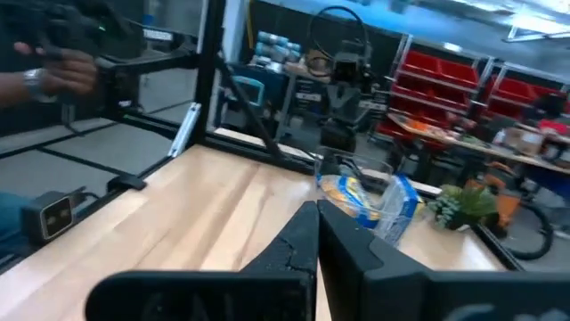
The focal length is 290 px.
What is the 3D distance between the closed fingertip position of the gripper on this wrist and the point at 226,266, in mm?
318

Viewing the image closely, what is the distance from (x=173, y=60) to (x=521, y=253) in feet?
9.647

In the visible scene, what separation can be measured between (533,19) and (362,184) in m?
4.908

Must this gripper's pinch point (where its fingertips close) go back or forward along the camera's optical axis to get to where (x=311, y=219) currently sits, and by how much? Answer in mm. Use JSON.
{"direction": "back", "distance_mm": 23}

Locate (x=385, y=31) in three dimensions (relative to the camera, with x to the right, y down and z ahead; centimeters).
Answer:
(129.9, -171.5, 378.2)

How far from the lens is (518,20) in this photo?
389.6 centimetres

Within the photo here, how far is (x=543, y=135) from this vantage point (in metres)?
3.090

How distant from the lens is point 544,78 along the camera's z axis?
3708mm

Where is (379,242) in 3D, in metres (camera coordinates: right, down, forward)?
(0.023, 0.020, 0.071)

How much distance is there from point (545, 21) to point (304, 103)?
5115 millimetres

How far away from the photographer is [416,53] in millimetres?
3582

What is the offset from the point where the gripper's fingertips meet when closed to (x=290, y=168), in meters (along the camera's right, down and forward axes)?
(0.000, -0.003, 0.635)

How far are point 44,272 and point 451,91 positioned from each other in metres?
4.176

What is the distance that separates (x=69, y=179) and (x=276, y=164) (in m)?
1.903

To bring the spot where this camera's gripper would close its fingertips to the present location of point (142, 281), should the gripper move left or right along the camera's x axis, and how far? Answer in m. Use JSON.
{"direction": "left", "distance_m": 0.028}

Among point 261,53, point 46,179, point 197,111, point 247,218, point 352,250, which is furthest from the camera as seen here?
point 261,53

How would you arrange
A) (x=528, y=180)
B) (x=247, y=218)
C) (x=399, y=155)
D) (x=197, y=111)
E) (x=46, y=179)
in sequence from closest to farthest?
(x=247, y=218), (x=197, y=111), (x=46, y=179), (x=399, y=155), (x=528, y=180)

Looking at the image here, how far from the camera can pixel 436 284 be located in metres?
0.035

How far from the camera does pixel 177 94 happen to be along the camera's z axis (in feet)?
14.848

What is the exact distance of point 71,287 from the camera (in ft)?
1.002

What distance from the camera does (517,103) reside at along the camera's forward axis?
3566 mm

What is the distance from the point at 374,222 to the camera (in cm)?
49.1

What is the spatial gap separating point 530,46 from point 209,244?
17.072 ft

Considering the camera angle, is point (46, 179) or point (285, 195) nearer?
point (285, 195)

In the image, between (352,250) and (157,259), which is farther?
(157,259)

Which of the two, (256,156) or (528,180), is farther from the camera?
(528,180)

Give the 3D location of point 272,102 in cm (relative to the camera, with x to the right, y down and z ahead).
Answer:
(-14.8, -60.1, 295.2)
